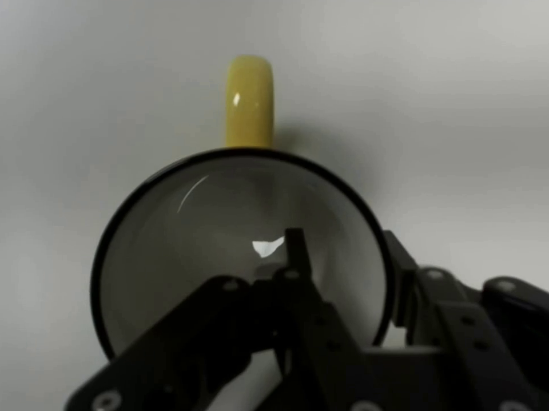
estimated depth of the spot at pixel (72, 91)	20.9 centimetres
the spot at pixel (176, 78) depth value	21.1 centimetres
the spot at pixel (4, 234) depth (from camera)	22.0 centimetres
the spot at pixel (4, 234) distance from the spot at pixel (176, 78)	12.4 centimetres
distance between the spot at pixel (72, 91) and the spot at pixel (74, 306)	11.6 centimetres
